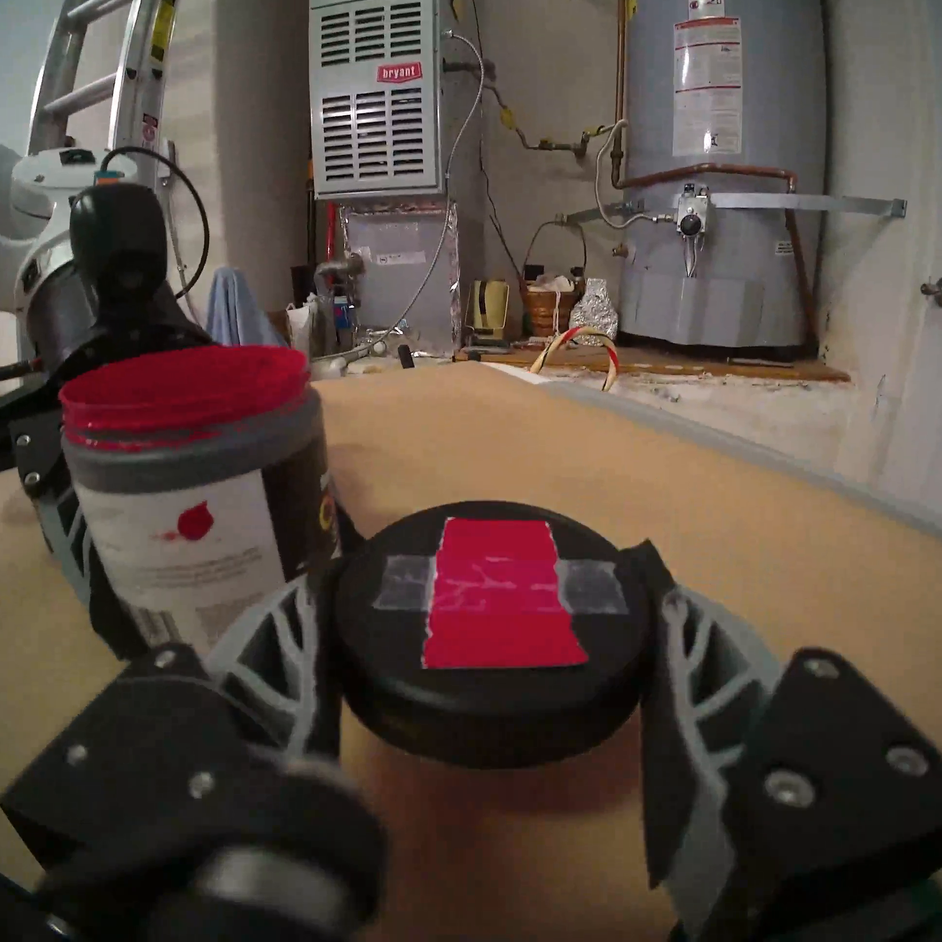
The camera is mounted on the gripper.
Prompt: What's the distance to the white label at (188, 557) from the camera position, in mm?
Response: 104 mm

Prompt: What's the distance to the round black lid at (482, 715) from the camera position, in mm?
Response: 74 mm

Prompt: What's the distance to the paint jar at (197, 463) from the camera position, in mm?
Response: 98 mm

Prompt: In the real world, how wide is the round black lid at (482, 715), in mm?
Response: 61 mm

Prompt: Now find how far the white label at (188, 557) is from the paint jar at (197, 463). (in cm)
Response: 2.4 cm

